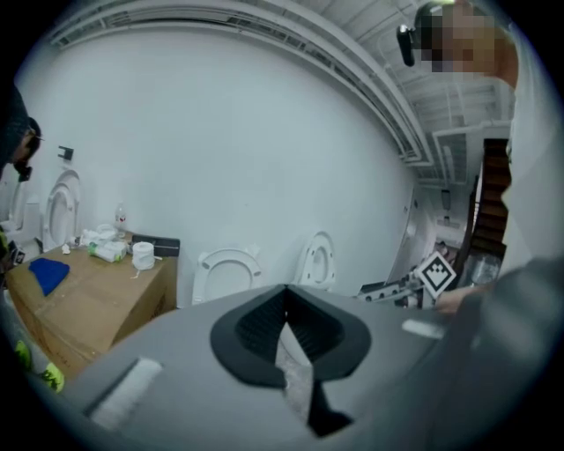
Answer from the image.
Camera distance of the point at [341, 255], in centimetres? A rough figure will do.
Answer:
Approx. 139 cm
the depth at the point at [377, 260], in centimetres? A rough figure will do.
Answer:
Approx. 178 cm
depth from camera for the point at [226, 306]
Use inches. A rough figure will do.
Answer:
Approx. 3 in
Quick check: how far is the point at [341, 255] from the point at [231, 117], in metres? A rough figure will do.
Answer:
Approx. 1.65 m
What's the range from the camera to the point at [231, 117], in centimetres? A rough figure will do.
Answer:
Approx. 78 cm
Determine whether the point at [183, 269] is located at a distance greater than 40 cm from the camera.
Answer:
Yes
